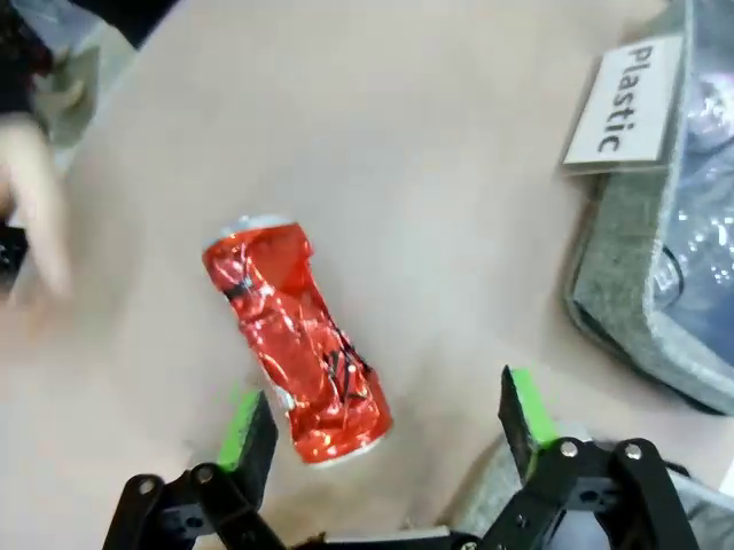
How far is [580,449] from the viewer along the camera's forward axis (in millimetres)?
94

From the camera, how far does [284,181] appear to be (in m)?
0.238

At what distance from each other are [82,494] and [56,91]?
1443 millimetres

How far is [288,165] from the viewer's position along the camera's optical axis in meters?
0.238

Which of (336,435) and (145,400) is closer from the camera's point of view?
(336,435)

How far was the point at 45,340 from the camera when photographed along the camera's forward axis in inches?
8.73

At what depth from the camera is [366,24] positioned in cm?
24.6

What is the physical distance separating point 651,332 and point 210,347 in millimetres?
237

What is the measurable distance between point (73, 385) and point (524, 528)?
10.78 inches

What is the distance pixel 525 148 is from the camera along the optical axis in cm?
24.9

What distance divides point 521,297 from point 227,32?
26.4cm

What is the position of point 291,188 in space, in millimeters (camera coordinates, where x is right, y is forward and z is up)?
(-44, 238, 55)

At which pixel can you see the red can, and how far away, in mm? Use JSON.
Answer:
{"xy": [301, 344], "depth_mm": 197}

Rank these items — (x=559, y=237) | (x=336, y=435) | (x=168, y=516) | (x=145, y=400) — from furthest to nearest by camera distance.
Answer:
(x=559, y=237), (x=145, y=400), (x=336, y=435), (x=168, y=516)

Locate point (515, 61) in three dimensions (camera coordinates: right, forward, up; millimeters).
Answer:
(106, 251, 156)

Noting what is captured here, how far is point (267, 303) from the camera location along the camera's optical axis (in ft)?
0.643

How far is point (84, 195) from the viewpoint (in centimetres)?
22.9
